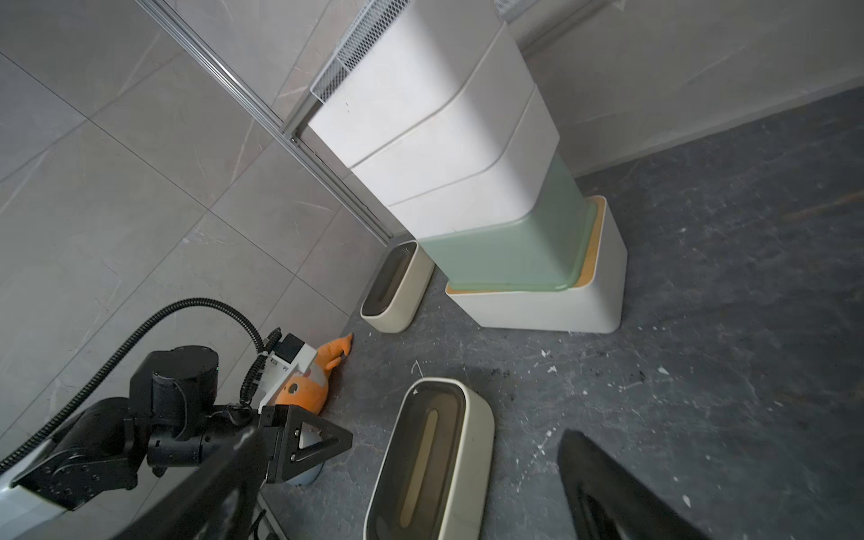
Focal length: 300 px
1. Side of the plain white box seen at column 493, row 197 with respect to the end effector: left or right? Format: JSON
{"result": "right"}
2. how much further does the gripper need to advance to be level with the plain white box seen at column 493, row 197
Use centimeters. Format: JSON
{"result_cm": 21.1}
